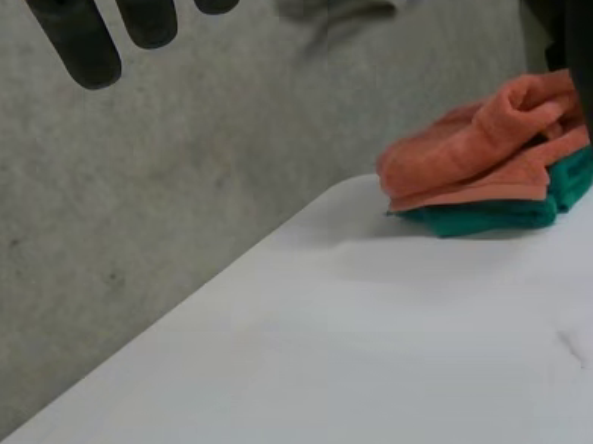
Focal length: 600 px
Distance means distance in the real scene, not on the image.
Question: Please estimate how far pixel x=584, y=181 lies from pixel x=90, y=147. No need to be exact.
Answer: approx. 54 cm

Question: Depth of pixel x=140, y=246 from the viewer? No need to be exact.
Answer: approx. 74 cm

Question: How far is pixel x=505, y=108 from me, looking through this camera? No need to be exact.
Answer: approx. 53 cm

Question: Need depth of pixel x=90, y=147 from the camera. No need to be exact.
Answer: approx. 70 cm

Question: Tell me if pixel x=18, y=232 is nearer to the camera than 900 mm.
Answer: yes

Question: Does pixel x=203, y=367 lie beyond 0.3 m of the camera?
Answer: yes

